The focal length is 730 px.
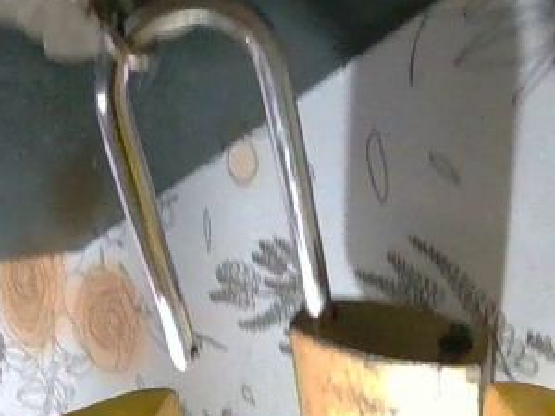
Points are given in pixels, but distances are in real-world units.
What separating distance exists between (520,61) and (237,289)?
0.077m

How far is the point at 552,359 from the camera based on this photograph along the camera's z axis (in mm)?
109

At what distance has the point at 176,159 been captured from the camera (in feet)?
0.499

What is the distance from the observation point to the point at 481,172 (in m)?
0.115

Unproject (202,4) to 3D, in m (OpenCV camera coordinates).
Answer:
(-0.009, -0.024, 0.083)

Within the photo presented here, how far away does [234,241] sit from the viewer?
0.514ft

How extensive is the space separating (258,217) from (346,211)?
2.3 cm

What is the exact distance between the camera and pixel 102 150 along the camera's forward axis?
13.1cm

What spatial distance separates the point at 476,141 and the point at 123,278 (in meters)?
0.104

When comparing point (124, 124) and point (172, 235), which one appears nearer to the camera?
point (124, 124)

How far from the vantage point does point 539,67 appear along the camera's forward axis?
107mm

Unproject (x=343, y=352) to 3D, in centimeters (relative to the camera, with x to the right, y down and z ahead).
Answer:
(1.0, 2.1, 10.9)

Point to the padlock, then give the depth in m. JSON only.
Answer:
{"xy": [387, 389], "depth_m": 0.107}

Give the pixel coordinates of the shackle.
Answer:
(291, 187)

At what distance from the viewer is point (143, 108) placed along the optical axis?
0.396 feet

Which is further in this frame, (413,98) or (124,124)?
(413,98)

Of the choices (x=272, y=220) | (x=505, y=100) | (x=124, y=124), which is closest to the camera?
(x=124, y=124)

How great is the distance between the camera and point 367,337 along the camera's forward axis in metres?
0.112
